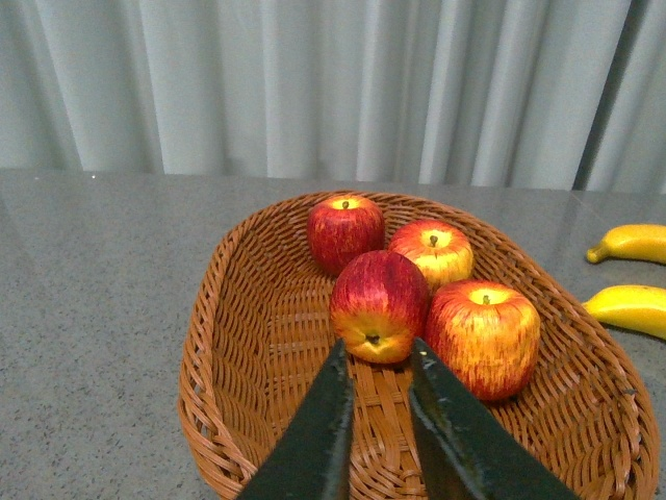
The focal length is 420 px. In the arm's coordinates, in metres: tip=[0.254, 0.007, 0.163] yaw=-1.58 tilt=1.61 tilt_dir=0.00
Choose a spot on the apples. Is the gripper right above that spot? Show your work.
Apples: pixel (379, 302)
Where the gripper would land: below the image
Gap right in the image ≈ 0.022 m
Gap up in the image ≈ 0.133 m
Image right, in the arm's axes = (cos(yaw), sin(yaw)) = (cos(-1.58), sin(-1.58)) = (-0.009, -1.000)
Image up, in the arm's axes = (-sin(yaw), cos(yaw)) = (1.000, -0.009)
Move = gap right × image right + gap up × image up = 0.022 × (-0.009, -1.000) + 0.133 × (1.000, -0.009) = (0.133, -0.023) m
Target = tip + move = (0.254, 0.007) + (0.133, -0.023) = (0.387, -0.016) m
Distance to move = √(0.133² + (-0.023)²) = 0.135 m
Lined up (within 0.02 m)? 0.135 ≥ 0.02, so no
